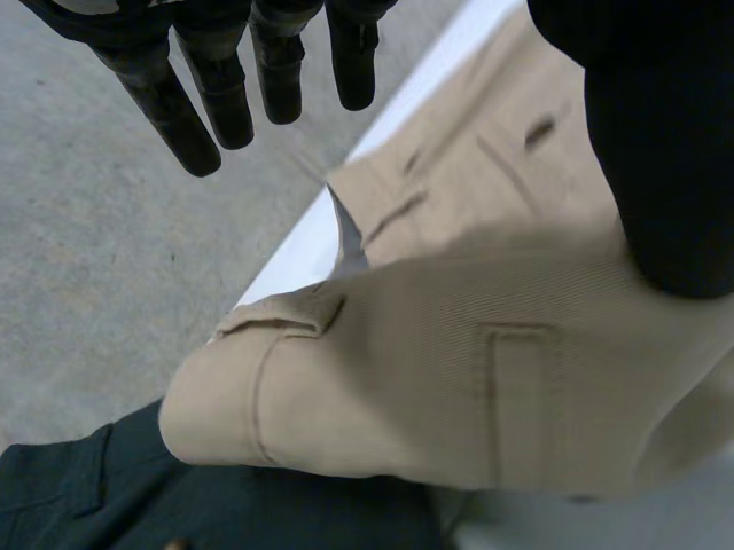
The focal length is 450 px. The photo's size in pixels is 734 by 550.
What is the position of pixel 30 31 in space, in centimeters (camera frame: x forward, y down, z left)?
(46.6, -25.8, 35.2)

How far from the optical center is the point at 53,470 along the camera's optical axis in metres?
0.23

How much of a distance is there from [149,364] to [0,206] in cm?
23.6

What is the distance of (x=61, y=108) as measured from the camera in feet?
1.60

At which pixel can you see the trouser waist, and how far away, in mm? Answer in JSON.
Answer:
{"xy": [93, 494], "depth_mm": 213}

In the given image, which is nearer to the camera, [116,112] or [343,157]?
[116,112]

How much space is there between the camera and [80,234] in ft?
1.68

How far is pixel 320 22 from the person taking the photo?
0.61m

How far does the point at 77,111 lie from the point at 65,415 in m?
0.35

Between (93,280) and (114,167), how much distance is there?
133mm

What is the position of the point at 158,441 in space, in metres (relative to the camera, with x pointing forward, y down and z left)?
(0.227, 0.083, 0.106)

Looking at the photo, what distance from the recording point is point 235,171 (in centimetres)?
58.7

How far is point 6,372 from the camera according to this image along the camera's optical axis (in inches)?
19.23

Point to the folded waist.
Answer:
(459, 379)

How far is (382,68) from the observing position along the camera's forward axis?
2.173 ft

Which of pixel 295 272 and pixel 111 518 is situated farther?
pixel 295 272

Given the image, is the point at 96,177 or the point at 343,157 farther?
the point at 343,157

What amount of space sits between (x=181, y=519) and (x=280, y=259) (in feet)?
1.32

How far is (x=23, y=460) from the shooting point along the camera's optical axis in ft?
0.75
